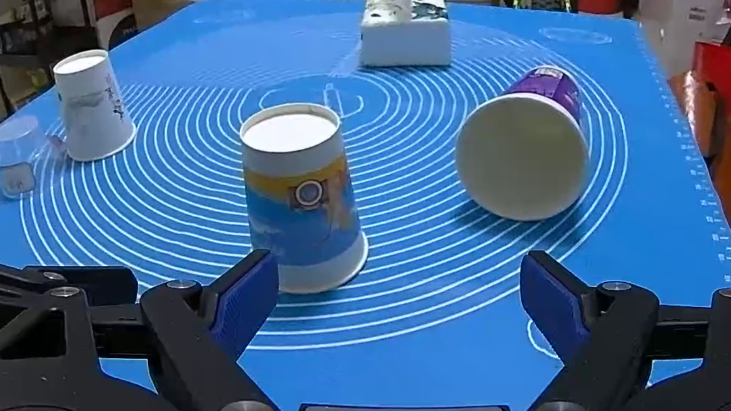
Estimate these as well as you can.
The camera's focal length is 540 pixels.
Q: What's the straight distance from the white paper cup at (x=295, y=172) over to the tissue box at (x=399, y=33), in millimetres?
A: ~306 millimetres
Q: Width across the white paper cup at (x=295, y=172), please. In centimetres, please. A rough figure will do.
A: ~5 centimetres
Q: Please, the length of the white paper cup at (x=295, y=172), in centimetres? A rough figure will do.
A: ~10 centimetres
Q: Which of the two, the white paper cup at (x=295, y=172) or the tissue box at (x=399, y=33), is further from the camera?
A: the tissue box
